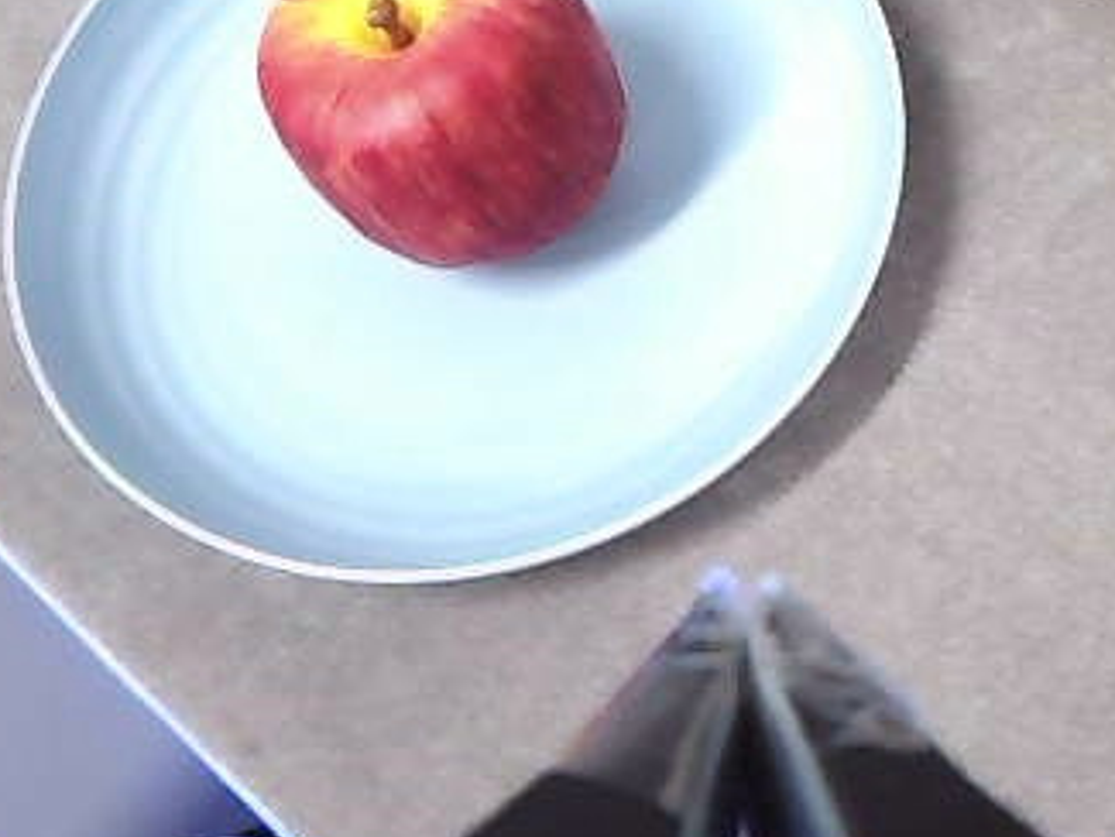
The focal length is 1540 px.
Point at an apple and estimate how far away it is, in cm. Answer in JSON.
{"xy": [433, 70], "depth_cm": 29.5}
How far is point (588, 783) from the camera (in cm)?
9.4
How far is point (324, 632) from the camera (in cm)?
32.5
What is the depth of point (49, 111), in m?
0.358
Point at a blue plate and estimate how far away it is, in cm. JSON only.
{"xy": [334, 406], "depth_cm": 33.9}
